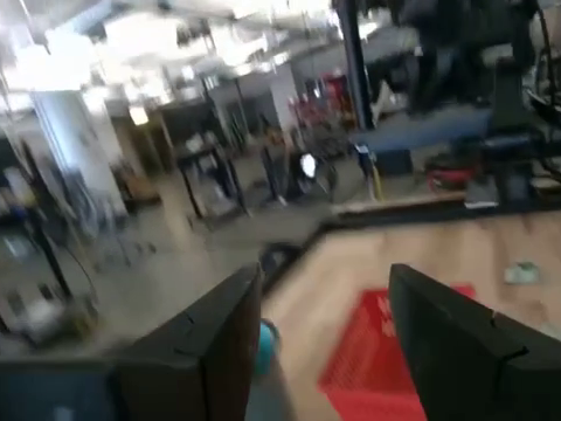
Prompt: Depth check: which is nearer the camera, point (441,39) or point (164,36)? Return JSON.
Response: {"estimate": "point (441,39)"}

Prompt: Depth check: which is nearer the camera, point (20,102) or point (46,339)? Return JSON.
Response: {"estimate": "point (46,339)"}

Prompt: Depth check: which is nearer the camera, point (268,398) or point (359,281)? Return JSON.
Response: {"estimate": "point (268,398)"}

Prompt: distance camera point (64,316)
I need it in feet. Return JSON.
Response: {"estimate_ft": 8.6}

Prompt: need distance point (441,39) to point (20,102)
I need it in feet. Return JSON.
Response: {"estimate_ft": 13.3}

